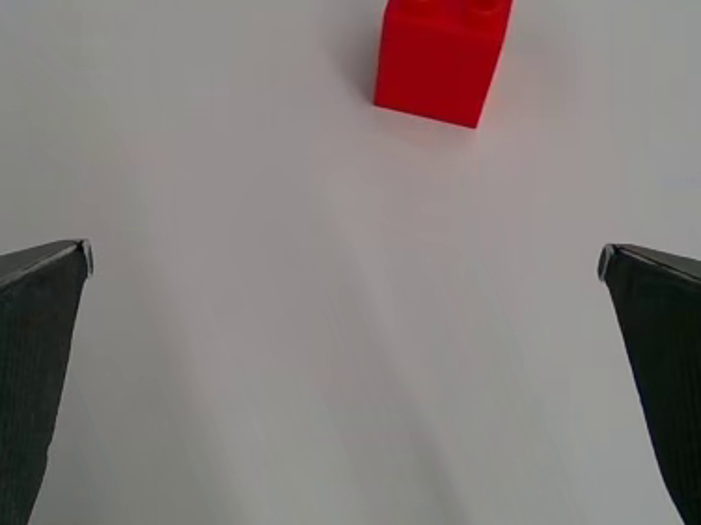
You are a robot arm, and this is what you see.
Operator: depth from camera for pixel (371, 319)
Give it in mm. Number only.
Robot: 182
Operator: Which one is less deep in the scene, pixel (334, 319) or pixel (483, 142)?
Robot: pixel (334, 319)
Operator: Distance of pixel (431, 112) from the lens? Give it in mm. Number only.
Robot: 214
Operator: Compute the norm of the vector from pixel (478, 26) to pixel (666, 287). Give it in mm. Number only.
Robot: 117
